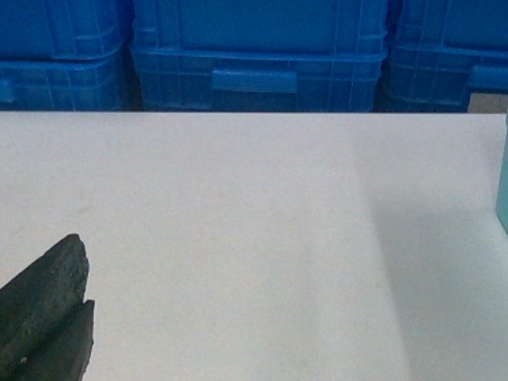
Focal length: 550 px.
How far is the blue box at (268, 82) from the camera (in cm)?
68.3
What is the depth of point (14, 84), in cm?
63.1
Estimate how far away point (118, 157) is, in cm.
55.9
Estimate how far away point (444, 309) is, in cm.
39.4
